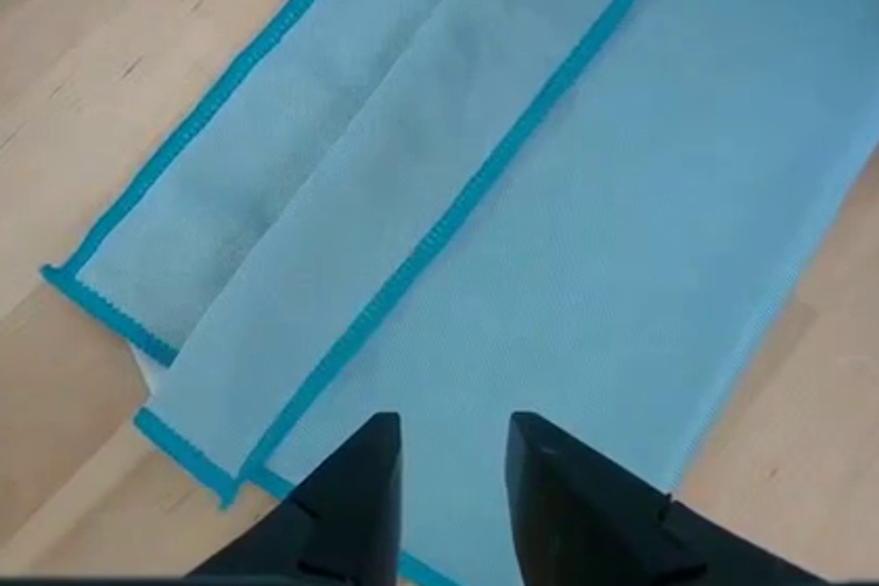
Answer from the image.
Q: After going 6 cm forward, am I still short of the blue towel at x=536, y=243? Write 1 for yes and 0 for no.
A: 1
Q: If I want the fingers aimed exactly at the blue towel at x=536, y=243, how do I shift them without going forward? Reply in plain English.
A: 3.8 cm right and 0.8 cm up to line up with the blue towel at x=536, y=243.
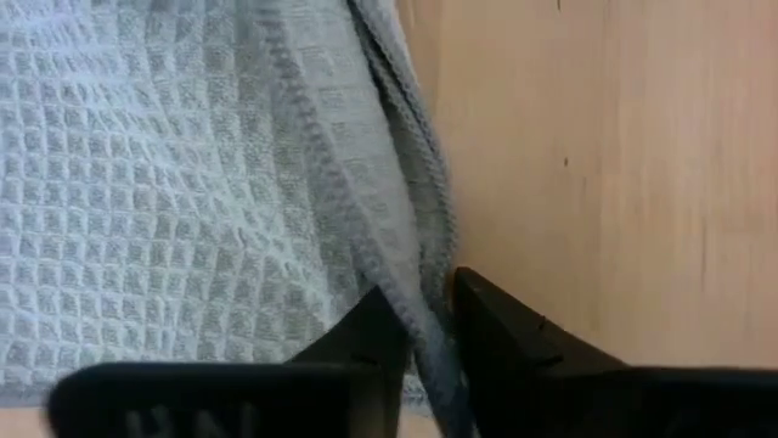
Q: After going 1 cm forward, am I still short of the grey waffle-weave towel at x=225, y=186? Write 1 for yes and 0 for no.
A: 1
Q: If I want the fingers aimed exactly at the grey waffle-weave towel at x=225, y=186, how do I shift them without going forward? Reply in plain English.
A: 6.1 cm left and 2.5 cm up to line up with the grey waffle-weave towel at x=225, y=186.
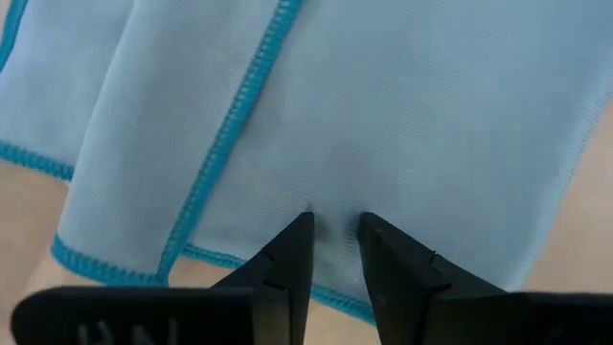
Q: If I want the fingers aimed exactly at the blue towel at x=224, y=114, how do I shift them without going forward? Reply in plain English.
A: 3.8 cm left and 3.9 cm up to line up with the blue towel at x=224, y=114.
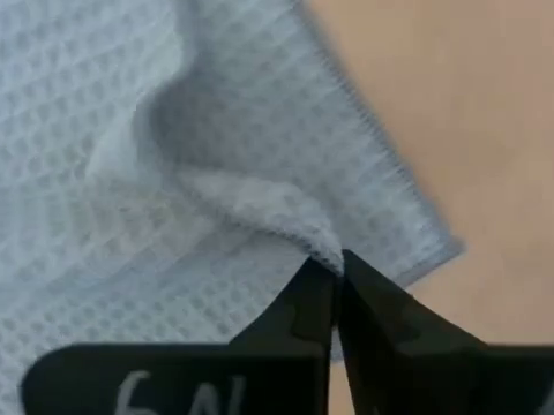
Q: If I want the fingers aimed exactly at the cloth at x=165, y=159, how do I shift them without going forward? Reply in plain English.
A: 5.7 cm left and 2.7 cm up to line up with the cloth at x=165, y=159.
